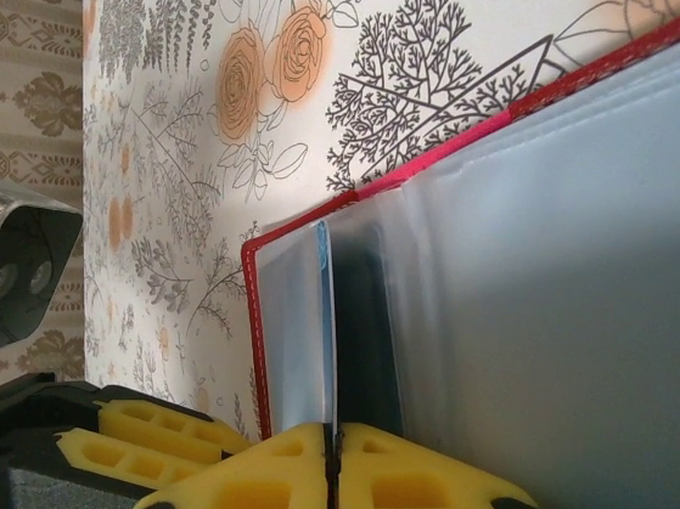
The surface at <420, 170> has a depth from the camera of 0.10 m.
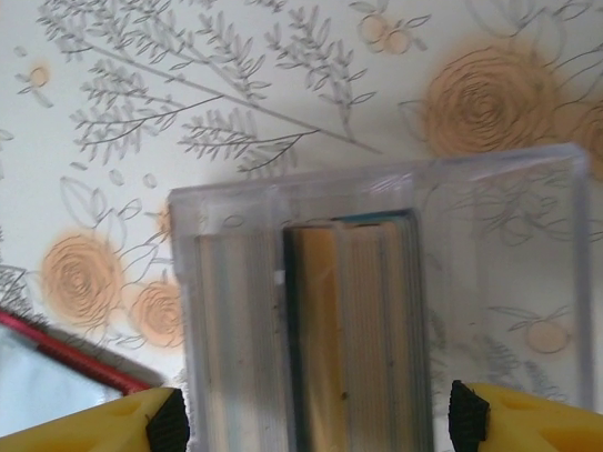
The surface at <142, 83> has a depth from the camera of 0.18 m.
